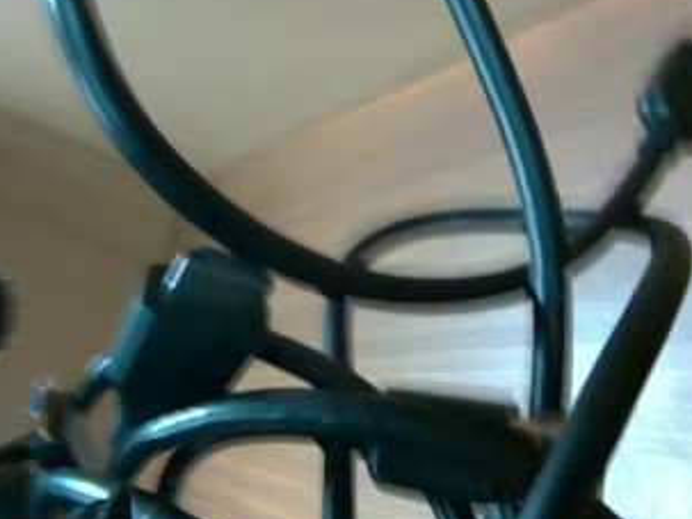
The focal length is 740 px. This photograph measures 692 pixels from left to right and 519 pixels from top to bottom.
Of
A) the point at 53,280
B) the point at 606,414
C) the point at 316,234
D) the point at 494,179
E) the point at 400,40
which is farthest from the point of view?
the point at 53,280

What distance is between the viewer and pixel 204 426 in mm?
112

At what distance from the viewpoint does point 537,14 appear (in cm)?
52.3

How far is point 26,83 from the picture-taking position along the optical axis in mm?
846

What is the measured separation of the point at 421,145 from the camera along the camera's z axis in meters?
0.601

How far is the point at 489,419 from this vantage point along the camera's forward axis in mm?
92

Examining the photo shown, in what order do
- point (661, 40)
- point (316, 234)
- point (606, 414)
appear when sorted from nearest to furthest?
point (606, 414) < point (661, 40) < point (316, 234)

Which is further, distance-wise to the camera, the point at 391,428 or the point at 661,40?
the point at 661,40

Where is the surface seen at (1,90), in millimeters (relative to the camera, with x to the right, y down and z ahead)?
(-416, -204, 875)

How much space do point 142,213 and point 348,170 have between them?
438 millimetres

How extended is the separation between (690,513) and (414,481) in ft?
0.936

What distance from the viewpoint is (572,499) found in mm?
79

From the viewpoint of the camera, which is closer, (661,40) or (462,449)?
(462,449)

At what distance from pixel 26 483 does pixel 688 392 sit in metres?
0.289

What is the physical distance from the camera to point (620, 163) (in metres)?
0.425

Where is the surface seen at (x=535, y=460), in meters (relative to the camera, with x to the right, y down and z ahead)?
(0.022, 0.024, 0.089)

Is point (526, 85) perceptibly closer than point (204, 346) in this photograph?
No

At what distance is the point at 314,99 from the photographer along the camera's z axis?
28.61 inches

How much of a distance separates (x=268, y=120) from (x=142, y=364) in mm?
692

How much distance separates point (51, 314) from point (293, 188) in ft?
1.297

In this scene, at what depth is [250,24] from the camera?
2.042 ft

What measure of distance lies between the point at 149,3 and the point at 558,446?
623mm

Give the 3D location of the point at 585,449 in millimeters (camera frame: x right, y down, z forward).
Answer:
(26, 21, 82)
